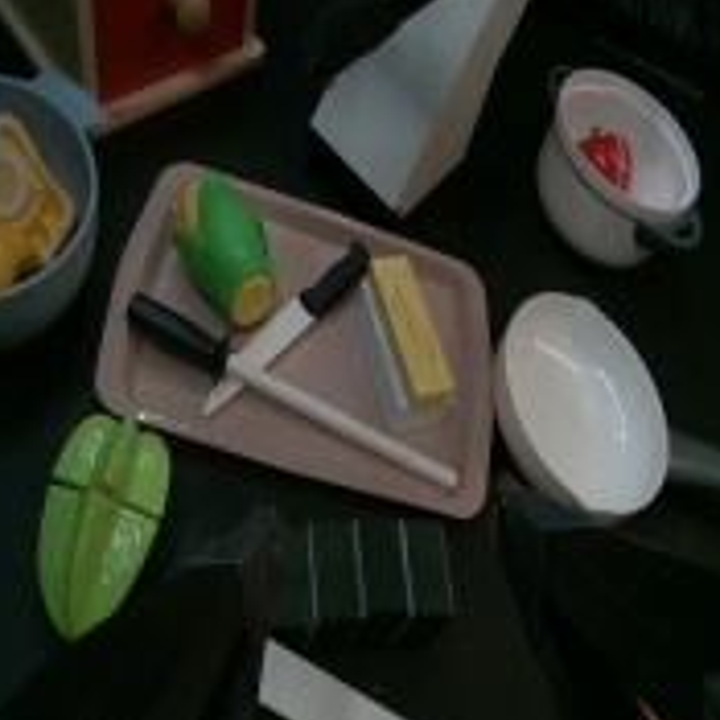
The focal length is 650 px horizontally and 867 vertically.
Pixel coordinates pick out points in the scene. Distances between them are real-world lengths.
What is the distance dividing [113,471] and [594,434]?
0.938 ft

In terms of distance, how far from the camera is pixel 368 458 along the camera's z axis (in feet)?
1.164

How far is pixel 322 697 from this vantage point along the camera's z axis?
11.20 inches

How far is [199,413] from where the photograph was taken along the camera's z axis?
34.2 centimetres

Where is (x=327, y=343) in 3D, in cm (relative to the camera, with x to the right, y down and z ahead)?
(-1.9, -0.7, 38.3)

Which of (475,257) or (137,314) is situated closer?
(137,314)

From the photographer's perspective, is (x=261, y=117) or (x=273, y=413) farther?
(x=261, y=117)

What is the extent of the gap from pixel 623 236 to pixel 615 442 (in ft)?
0.441

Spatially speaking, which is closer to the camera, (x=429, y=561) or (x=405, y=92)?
(x=429, y=561)

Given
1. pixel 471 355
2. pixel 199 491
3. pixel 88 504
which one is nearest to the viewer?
pixel 88 504

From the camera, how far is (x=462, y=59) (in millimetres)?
417

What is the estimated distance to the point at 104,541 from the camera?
26.3 cm

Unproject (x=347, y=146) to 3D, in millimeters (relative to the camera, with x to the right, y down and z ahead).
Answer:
(-8, -109, 451)

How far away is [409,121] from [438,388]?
15.3 cm

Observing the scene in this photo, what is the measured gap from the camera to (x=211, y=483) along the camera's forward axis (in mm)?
328

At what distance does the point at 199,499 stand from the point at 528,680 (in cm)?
18.2

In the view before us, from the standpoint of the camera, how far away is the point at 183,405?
34.2 cm

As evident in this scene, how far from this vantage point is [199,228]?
362 mm

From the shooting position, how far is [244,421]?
34.8cm

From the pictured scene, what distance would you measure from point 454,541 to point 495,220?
208 mm

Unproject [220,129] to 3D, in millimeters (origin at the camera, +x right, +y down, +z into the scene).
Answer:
(-94, -116, 447)

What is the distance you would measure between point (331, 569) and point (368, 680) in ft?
0.160

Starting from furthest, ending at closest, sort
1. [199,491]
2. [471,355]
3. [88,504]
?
[471,355] > [199,491] > [88,504]
